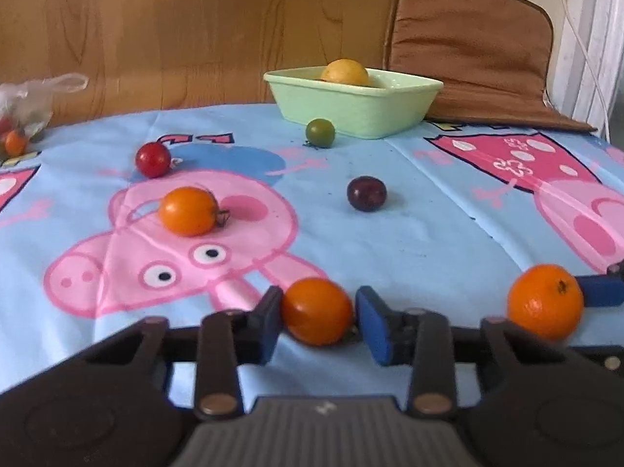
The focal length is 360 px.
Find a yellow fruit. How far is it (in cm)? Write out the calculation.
Location: (341, 71)
Endpoints: (324, 68), (368, 74)
Apparent span = √((368 - 324)² + (74 - 68)²) = 44 px
Physical span ≈ 5.7 cm
Distance = focal length × physical span / apparent span = 360 × 5.7 / 44 = 46.6 cm
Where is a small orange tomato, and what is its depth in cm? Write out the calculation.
Location: (188, 212)
Endpoints: (179, 187), (202, 234)
Apparent span = √((202 - 179)² + (234 - 187)²) = 52 px
Physical span ≈ 3.1 cm
Distance = focal length × physical span / apparent span = 360 × 3.1 / 52 = 21.5 cm
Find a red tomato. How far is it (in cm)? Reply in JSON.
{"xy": [152, 159], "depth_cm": 25.8}
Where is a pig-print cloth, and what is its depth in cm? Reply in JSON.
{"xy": [77, 258], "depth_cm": 17.8}
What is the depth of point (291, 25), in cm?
47.3
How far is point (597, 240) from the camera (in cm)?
22.8
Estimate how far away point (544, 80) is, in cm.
62.1
